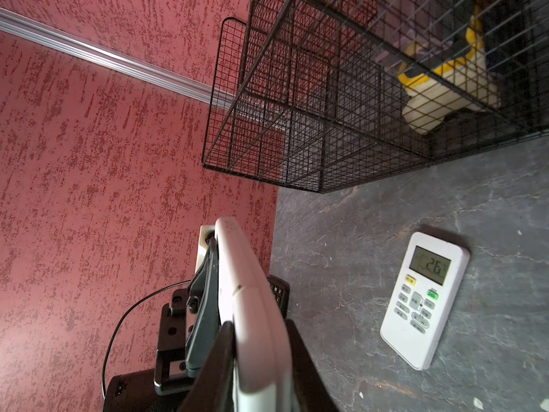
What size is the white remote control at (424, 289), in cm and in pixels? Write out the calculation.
Real size ≈ 12.9 cm
Opposite edges: (401, 356), (442, 240)
Apparent size = sqrt((442 - 401)^2 + (356 - 240)^2) = 123 px
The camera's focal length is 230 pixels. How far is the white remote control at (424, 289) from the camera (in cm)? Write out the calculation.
Depth = focal length * real size / apparent size = 230 * 12.9 / 123 = 24.1 cm
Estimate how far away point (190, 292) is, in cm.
19.6
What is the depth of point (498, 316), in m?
0.204
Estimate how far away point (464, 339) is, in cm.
22.3
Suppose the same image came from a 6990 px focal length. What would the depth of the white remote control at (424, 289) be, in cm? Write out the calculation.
Depth = focal length * real size / apparent size = 6990 * 12.9 / 123 = 733.1 cm
